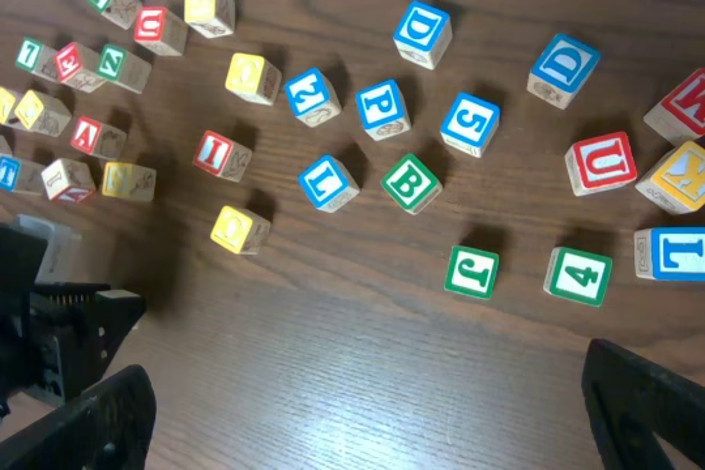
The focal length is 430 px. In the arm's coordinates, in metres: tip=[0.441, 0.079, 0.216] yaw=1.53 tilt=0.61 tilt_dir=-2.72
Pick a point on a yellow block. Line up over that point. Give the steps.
Yellow block: pixel (692, 175)
Where the gripper would land: (445, 314)
Error right in the image: about 0.144 m
Error up in the image: about 0.085 m
Image right, in the arm's axes = (cos(yaw), sin(yaw)) = (cos(1.53), sin(1.53)) = (0.041, 0.999)
Image up, in the arm's axes = (-sin(yaw), cos(yaw)) = (-0.999, 0.041)
Move = error right * image right + error up * image up = 0.144 * (0.041, 0.999) + 0.085 * (-0.999, 0.041) = (-0.079, 0.147) m
Target = tip + move = (0.441, 0.079) + (-0.079, 0.147) = (0.362, 0.226) m
Length of the move = sqrt((-0.079)^2 + 0.147^2) = 0.167 m
Lined up before the move (within 0.02 m)? 0.167 >= 0.02, so no
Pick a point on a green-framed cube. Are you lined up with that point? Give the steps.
Green-framed cube: pixel (475, 263)
Where the gripper would land: (445, 314)
Error right in the image: about 0.023 m
Error up in the image: about 0.036 m
Image right, in the arm's axes = (cos(yaw), sin(yaw)) = (cos(1.53), sin(1.53)) = (0.041, 0.999)
Image up, in the arm's axes = (-sin(yaw), cos(yaw)) = (-0.999, 0.041)
Move = error right * image right + error up * image up = 0.023 * (0.041, 0.999) + 0.036 * (-0.999, 0.041) = (-0.035, 0.024) m
Target = tip + move = (0.441, 0.079) + (-0.035, 0.024) = (0.406, 0.103) m
Length of the move = sqrt((-0.035)^2 + 0.024^2) = 0.042 m
Lined up (within 0.02 m)? 0.042 >= 0.02, so no
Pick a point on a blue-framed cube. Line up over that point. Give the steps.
Blue-framed cube: pixel (471, 122)
Where the gripper would land: (445, 314)
Error right in the image: about 0.023 m
Error up in the image: about 0.128 m
Image right, in the arm's axes = (cos(yaw), sin(yaw)) = (cos(1.53), sin(1.53)) = (0.041, 0.999)
Image up, in the arm's axes = (-sin(yaw), cos(yaw)) = (-0.999, 0.041)
Move = error right * image right + error up * image up = 0.023 * (0.041, 0.999) + 0.128 * (-0.999, 0.041) = (-0.127, 0.028) m
Target = tip + move = (0.441, 0.079) + (-0.127, 0.028) = (0.314, 0.107) m
Length of the move = sqrt((-0.127)^2 + 0.028^2) = 0.130 m
Lined up before the move (within 0.02 m)? 0.130 >= 0.02, so no
